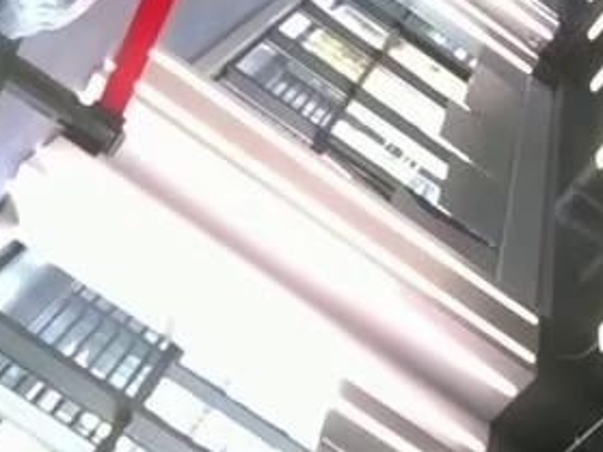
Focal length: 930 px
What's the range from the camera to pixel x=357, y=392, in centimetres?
I'd estimate 375.7 cm.
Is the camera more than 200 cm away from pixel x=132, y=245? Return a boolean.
True
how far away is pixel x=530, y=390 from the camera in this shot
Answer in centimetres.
The camera is 361.1 cm from pixel x=530, y=390.
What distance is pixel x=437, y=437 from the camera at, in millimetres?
About 3641 mm from the camera.
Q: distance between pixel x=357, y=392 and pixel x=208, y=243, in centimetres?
I get 86.5 cm.
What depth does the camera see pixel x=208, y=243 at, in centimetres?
Around 357.0 cm.
